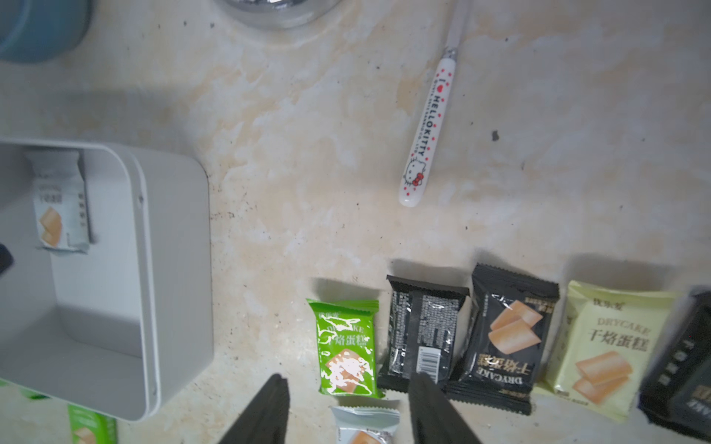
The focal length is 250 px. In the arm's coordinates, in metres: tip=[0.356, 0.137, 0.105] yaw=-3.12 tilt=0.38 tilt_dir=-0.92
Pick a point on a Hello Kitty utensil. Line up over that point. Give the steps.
Hello Kitty utensil: at (420, 156)
Spot straight below the gripper: (381, 283)
Offset right in the image ≈ 0.024 m
Offset up in the image ≈ 0.084 m
Image right, in the arm's axes = (cos(yaw), sin(yaw)) = (cos(-3.12), sin(-3.12)) = (-1.000, -0.022)
Image up, in the arm's axes = (-sin(yaw), cos(yaw)) = (0.022, -1.000)
Move = offset right × image right + offset up × image up = 0.024 × (-1.000, -0.022) + 0.084 × (0.022, -1.000) = (-0.022, -0.085) m
Target = tip + move = (0.356, 0.137) + (-0.022, -0.085) = (0.334, 0.052) m
Length of the move = √((-0.022)² + (-0.085)²) = 0.088 m
Already lined up (within 0.02 m)? 0.088 ≥ 0.02, so no
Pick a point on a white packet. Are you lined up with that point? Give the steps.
White packet: at (366, 424)
Spot straight below the gripper: (381, 283)
Offset right in the image ≈ -0.007 m
Offset up in the image ≈ -0.103 m
Image right, in the arm's axes = (cos(yaw), sin(yaw)) = (cos(-3.12), sin(-3.12)) = (-1.000, -0.022)
Image up, in the arm's axes = (-sin(yaw), cos(yaw)) = (0.022, -1.000)
Move = offset right × image right + offset up × image up = -0.007 × (-1.000, -0.022) + (-0.103) × (0.022, -1.000) = (0.005, 0.103) m
Target = tip + move = (0.356, 0.137) + (0.005, 0.103) = (0.361, 0.240) m
Length of the move = √(0.005² + 0.103²) = 0.103 m
Lined up (within 0.02 m)? 0.103 ≥ 0.02, so no
